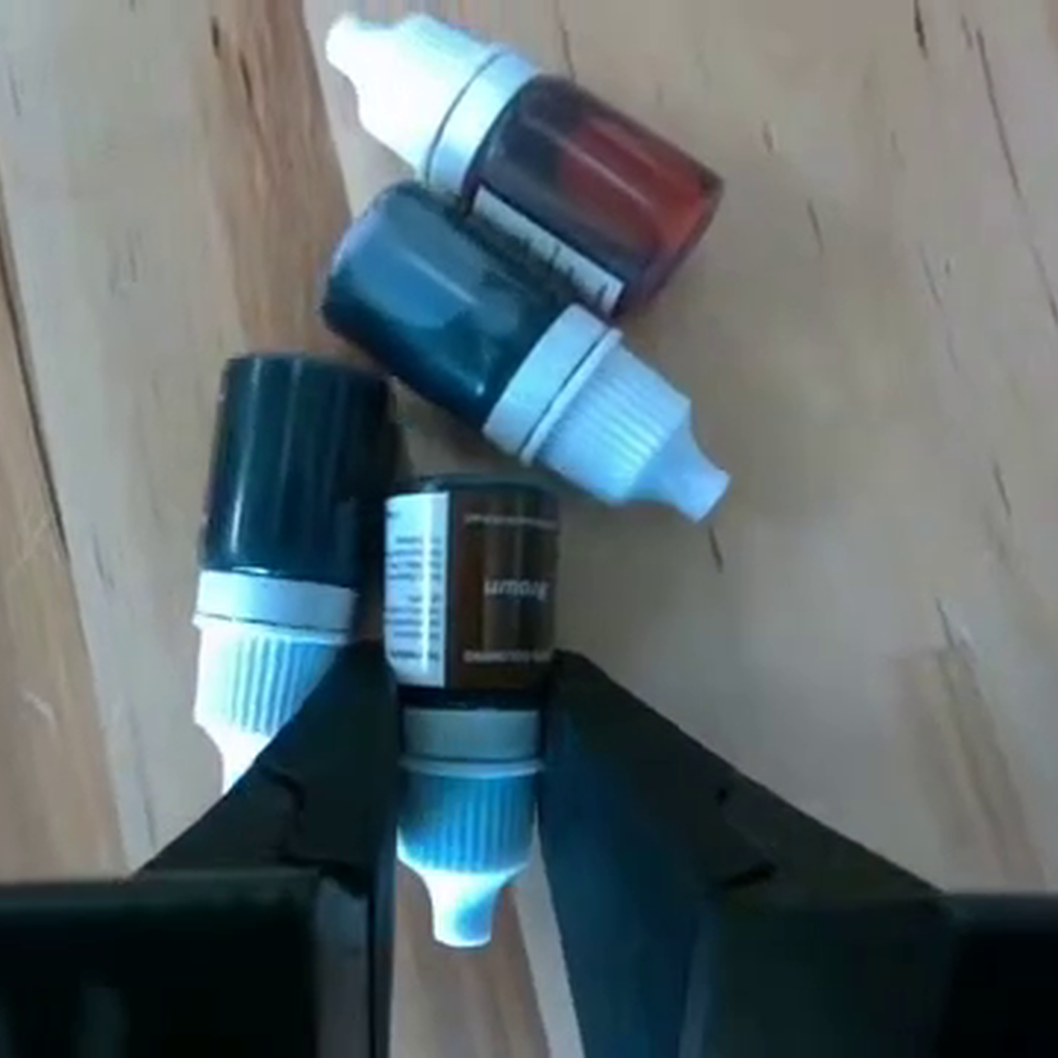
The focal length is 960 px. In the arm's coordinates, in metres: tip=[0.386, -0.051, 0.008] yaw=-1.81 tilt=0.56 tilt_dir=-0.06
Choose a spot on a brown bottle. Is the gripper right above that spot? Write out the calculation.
Brown bottle: pixel (471, 630)
Where the gripper would land: (491, 703)
Gap right in the picture ~ -0.002 m
Gap up in the picture ~ 0.007 m
Picture right, in the arm's axes = (cos(yaw), sin(yaw)) = (cos(-1.81), sin(-1.81)) = (-0.237, -0.972)
Picture up, in the arm's axes = (-sin(yaw), cos(yaw)) = (0.972, -0.237)
Move = gap right * picture right + gap up * picture up = -0.002 * (-0.237, -0.972) + 0.007 * (0.972, -0.237) = (0.007, 0.000) m
Goal = tip + move = (0.386, -0.051) + (0.007, 0.000) = (0.393, -0.051) m
Length of the move = sqrt(0.007**2 + 0.000**2) = 0.007 m
Lined up (within 0.02 m)? 0.007 < 0.02, so yes
